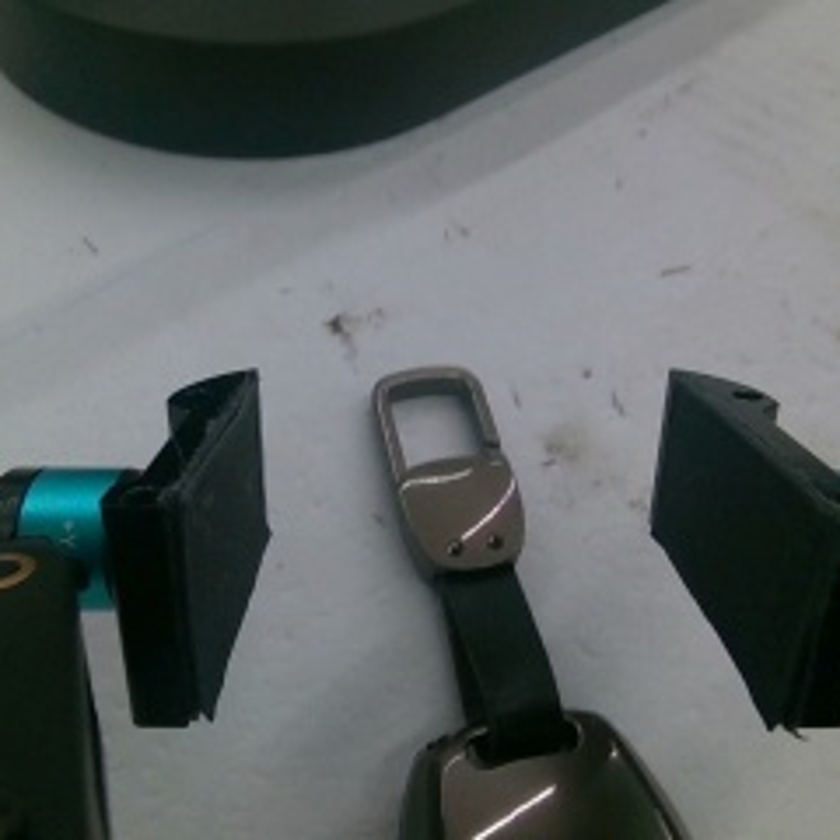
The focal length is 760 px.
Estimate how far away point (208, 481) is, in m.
0.078
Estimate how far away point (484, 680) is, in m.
0.111
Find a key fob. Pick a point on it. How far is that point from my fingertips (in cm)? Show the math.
Where the fingertips would meet: pixel (460, 470), depth: about 11.4 cm
Key fob: pixel (582, 792), depth: about 9.8 cm
Ahead = object depth - fingertip depth = 9.8 - 11.4 = -1.6 cm
Right of the fingertips: about 1.5 cm
Down from the fingertips: about 4.1 cm
Distance = sqrt(ahead^2 + right^2 + down^2) = sqrt((-1.6)^2 + 1.5^2 + 4.1^2) = 4.6 cm
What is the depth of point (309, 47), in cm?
16.4
